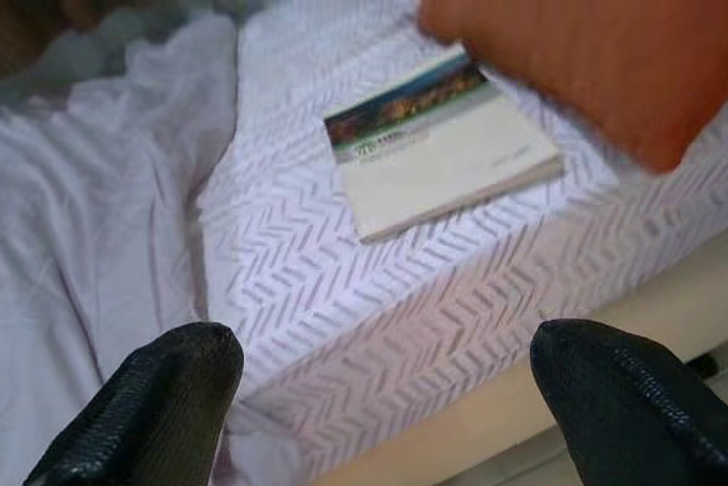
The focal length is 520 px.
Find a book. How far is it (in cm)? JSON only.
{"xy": [437, 141], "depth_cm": 54.8}
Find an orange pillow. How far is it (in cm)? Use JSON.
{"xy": [648, 69], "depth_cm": 40.0}
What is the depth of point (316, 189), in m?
0.572
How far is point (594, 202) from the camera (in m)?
0.462
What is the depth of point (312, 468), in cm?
54.2
